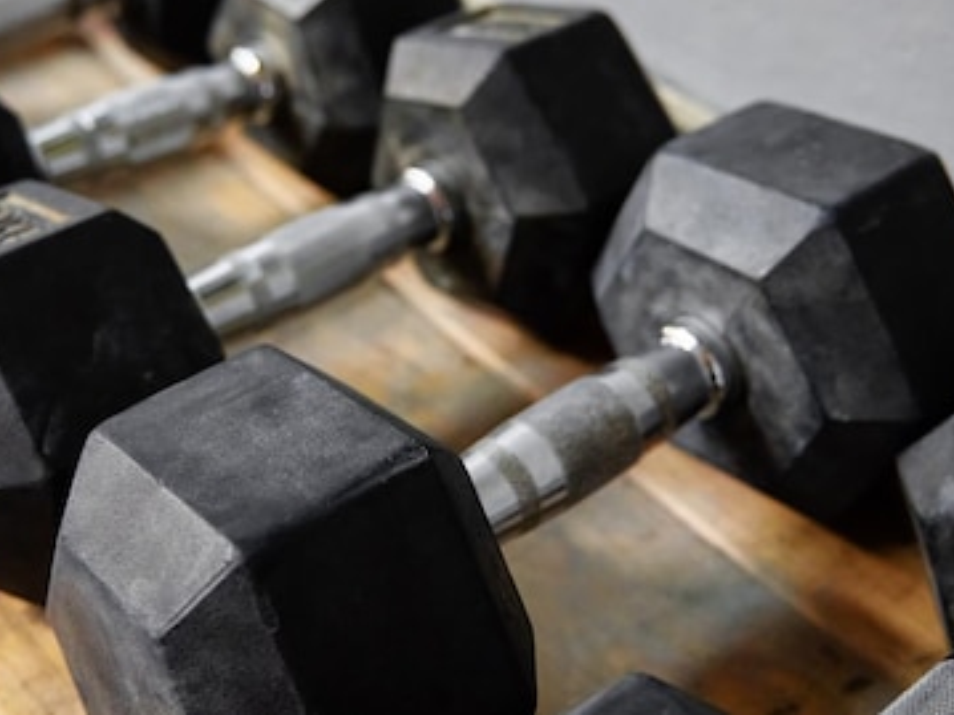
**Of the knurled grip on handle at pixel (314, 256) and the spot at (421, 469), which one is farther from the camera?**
Looks like the knurled grip on handle at pixel (314, 256).

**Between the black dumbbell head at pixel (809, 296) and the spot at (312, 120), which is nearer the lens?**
The black dumbbell head at pixel (809, 296) is closest.

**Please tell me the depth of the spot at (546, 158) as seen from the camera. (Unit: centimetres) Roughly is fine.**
Approximately 100 centimetres.

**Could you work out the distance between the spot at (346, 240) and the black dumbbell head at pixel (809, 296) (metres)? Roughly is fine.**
I get 0.20 metres.

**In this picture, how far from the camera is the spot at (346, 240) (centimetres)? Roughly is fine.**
Somewhere near 102 centimetres.

